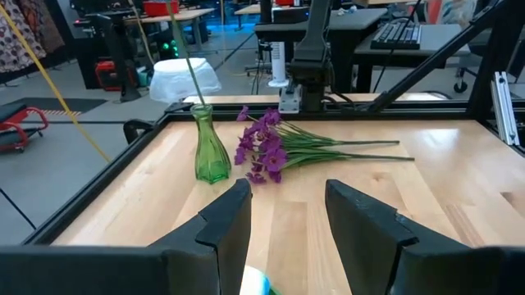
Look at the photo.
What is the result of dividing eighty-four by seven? Eighty-four divided by seven is twelve.
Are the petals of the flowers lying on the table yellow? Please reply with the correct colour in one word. Purple
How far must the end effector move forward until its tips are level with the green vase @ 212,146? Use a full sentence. The approach-axis offset between the TCP and the green vase @ 212,146 is 12.6 inches.
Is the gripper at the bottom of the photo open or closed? The gripper is open.
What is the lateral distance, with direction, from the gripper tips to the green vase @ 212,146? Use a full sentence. Measured sideways from the fingers, the position of the green vase @ 212,146 is 3.9 inches left.
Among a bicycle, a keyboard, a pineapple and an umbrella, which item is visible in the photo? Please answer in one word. Keyboard
